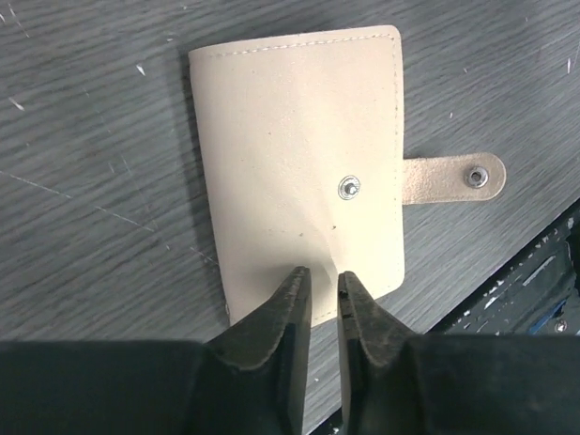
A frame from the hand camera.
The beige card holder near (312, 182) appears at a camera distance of 14.0 cm.
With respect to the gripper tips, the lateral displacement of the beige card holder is 0.3 cm to the left.
